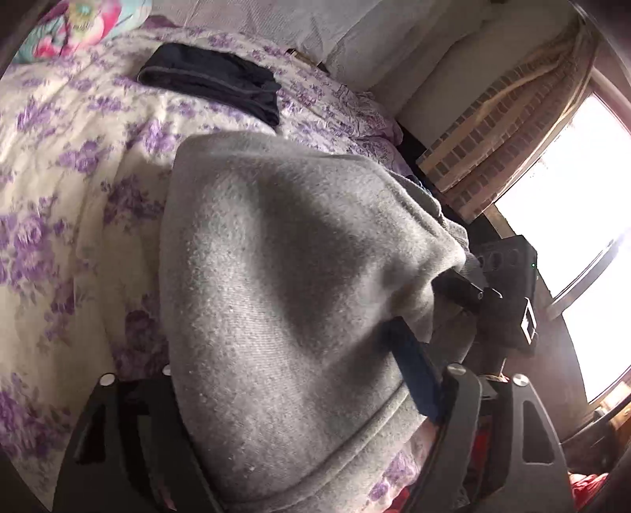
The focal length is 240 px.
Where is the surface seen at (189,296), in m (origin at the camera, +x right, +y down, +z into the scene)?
(-0.044, 0.013, 0.078)

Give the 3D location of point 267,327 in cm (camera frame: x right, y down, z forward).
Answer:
(-1.8, 2.7, 9.1)

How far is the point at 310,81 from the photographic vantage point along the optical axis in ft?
1.919

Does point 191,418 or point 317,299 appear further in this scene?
point 317,299

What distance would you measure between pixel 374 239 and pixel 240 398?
0.089 metres

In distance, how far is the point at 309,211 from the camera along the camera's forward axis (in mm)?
109

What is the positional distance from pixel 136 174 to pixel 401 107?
3.440ft

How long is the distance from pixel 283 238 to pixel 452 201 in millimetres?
833

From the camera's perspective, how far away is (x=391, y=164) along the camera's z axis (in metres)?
0.719

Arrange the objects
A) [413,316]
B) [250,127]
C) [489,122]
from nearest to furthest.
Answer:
[413,316] < [250,127] < [489,122]

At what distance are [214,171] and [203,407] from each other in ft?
0.329

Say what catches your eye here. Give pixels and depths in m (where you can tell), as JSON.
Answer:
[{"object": "grey pants", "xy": [276, 296], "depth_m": 0.099}, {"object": "small white tag", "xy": [527, 322]}, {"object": "bed", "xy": [79, 197]}]

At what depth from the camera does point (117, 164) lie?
0.428 ft

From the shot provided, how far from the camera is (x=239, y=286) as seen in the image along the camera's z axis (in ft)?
0.295

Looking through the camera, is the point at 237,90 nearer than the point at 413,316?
No

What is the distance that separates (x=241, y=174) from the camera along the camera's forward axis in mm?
107

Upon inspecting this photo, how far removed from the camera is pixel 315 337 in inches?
3.89

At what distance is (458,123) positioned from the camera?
0.600m
